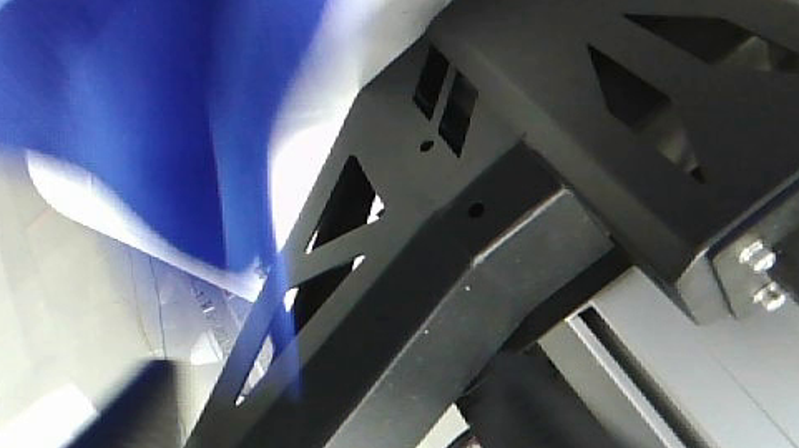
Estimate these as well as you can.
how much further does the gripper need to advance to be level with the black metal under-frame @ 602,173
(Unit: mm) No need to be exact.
141

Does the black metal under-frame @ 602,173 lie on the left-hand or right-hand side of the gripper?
right

